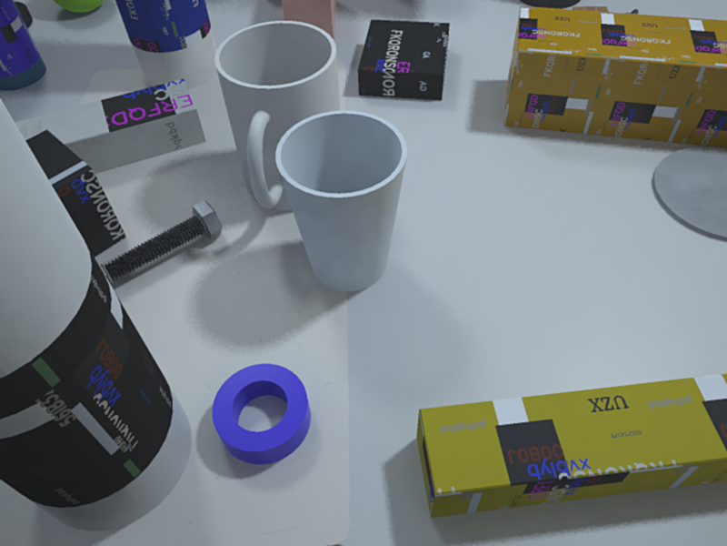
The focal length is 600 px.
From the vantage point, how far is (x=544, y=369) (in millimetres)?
378

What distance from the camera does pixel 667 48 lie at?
46.7cm

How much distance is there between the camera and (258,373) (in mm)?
360

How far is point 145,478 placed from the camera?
309 mm

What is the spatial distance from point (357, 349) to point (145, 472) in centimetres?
14.6

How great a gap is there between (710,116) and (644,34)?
0.276 ft

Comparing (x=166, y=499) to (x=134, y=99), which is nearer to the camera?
(x=166, y=499)

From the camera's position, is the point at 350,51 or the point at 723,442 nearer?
the point at 723,442

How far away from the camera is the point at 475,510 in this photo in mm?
321

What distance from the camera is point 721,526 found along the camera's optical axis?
1.040 feet

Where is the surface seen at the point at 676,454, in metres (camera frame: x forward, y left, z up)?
(0.303, -0.157, -0.091)

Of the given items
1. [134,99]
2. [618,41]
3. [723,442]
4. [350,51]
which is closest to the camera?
[723,442]

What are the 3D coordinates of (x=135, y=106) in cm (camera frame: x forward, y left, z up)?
(50.2, 18.9, 13.8)

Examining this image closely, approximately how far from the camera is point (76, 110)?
1.644 ft

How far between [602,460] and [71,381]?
0.815 ft

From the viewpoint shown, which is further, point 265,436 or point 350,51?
point 350,51

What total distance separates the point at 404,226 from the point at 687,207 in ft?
0.701

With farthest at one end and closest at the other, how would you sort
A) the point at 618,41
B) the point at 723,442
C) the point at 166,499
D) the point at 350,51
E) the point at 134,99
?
the point at 350,51 > the point at 134,99 > the point at 618,41 > the point at 166,499 > the point at 723,442

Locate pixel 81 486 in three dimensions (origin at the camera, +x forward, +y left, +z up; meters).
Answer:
(0.279, 0.131, -0.099)

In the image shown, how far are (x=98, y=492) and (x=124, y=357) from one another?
77 millimetres

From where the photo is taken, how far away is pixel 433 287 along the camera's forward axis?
421 mm

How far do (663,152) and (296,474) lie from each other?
39.2 cm

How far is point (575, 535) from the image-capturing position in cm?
31.6
